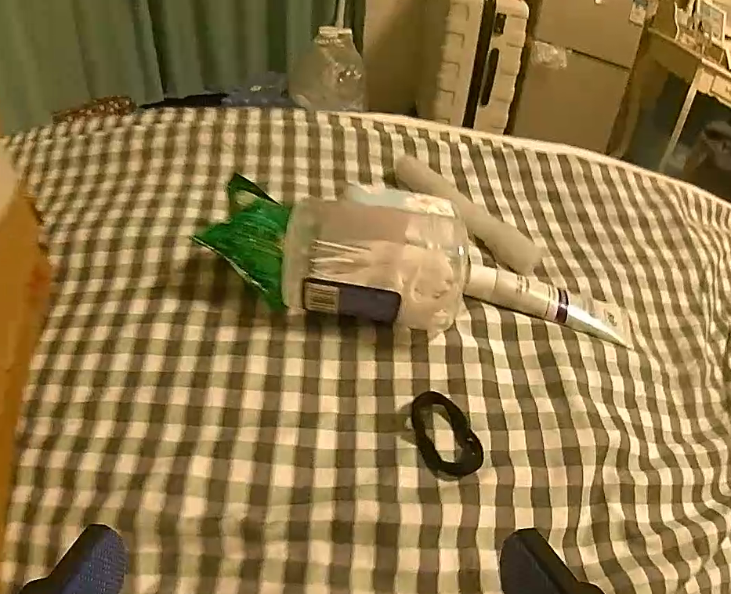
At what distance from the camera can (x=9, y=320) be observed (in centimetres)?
18.8

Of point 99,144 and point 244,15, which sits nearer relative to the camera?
point 99,144

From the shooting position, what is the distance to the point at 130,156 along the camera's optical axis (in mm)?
341

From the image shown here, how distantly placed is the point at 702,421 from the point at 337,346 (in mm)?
238

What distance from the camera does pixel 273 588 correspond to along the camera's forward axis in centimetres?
16.3

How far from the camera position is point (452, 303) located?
246mm

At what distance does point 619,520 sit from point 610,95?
1.668 m

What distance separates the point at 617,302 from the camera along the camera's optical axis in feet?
0.988

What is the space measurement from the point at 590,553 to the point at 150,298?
274 mm

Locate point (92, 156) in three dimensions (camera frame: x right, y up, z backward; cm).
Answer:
(-21.5, 12.6, -33.9)

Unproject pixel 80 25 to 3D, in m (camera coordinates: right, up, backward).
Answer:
(-0.898, 0.986, -1.241)

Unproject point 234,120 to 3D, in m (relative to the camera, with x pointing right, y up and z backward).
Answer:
(-0.101, 0.149, -0.368)

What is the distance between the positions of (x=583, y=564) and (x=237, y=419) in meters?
0.181

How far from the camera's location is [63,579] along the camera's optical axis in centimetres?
6.3

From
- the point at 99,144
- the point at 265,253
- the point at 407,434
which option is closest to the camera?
the point at 407,434

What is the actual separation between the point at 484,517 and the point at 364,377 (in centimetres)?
9.2

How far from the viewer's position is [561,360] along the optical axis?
258mm

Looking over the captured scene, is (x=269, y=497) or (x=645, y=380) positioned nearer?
(x=269, y=497)

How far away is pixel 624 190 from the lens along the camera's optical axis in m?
0.362

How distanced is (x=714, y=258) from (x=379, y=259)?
303 millimetres

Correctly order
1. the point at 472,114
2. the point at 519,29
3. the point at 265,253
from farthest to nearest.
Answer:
the point at 472,114 > the point at 519,29 > the point at 265,253

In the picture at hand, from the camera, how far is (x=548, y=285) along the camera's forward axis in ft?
0.940

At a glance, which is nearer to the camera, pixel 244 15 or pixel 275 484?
pixel 275 484
